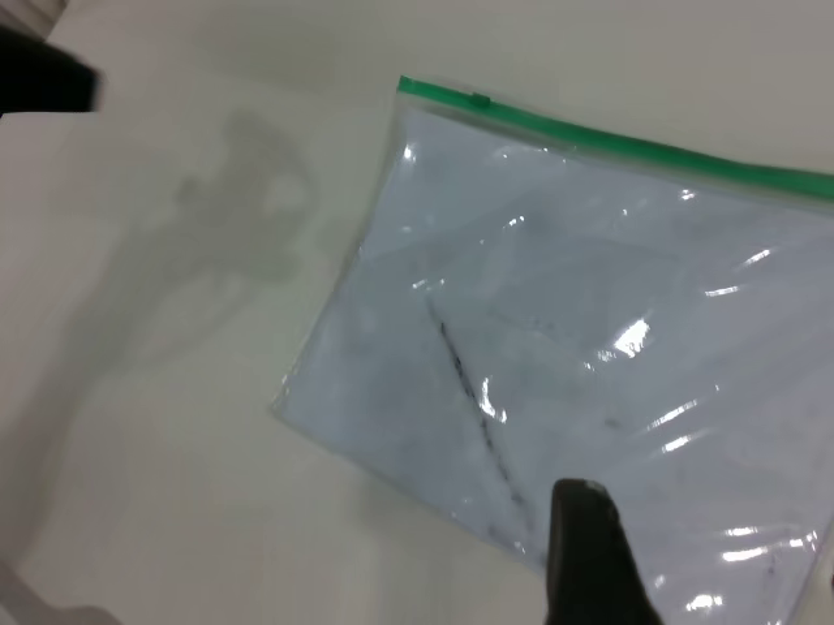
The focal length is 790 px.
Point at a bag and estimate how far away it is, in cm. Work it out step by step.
Pixel: (560, 337)
Endpoints: (529, 565), (627, 138)
Apparent size = √((627 - 529)² + (565 - 138)²) = 438 px
True size ≈ 23.0 cm
Depth = focal length × true size / apparent size = 790 × 23.0 / 438 = 41.5 cm
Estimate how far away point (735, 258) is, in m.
0.385
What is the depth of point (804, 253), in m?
0.369
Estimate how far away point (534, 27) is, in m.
0.484
